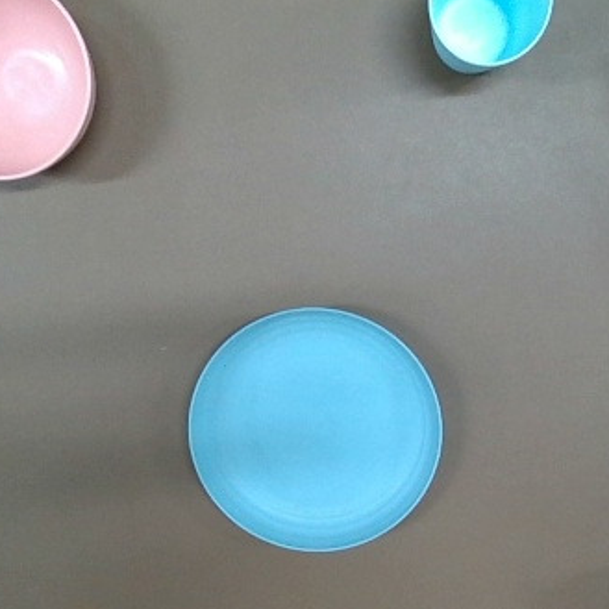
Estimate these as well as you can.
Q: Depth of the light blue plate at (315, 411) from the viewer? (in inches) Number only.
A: 23.1
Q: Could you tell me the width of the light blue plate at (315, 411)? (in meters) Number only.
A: 0.203
